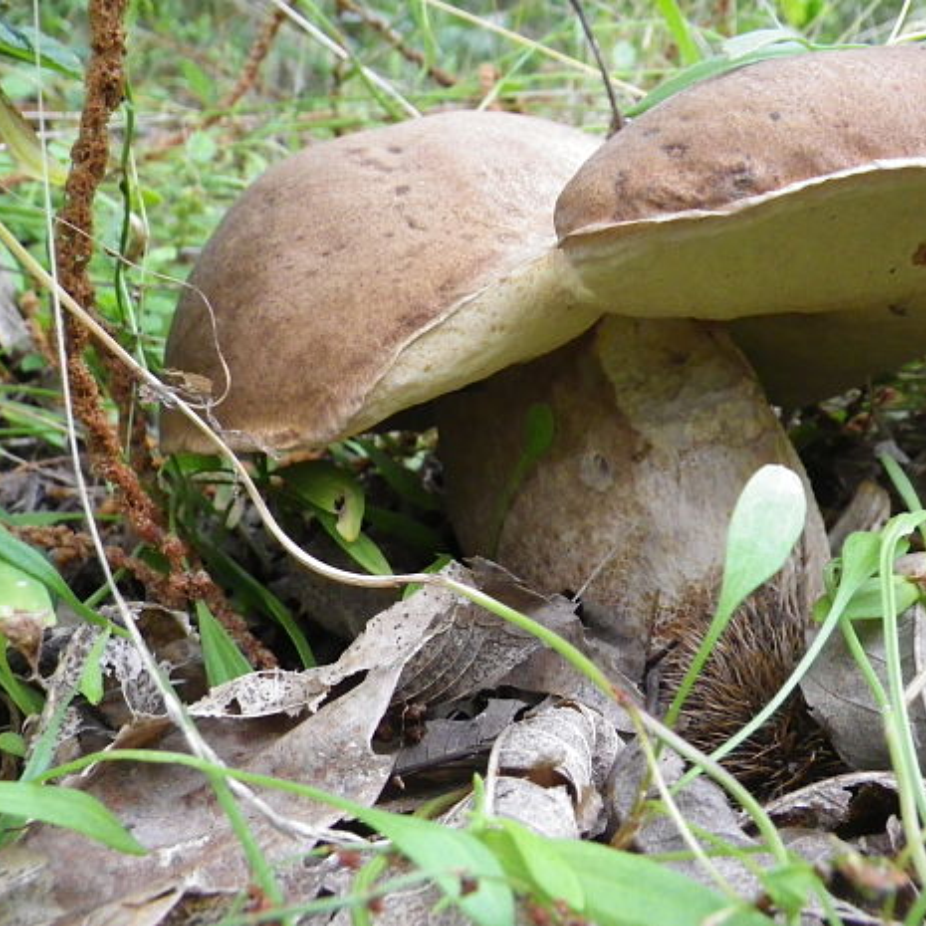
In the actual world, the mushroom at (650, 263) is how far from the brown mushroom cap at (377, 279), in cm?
4.3 cm
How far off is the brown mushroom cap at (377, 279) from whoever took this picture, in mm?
252 mm
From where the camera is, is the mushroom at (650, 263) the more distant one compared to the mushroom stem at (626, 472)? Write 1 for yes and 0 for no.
0
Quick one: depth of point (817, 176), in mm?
217 mm
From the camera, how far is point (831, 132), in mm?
218 mm
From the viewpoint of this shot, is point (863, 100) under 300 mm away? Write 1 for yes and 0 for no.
1
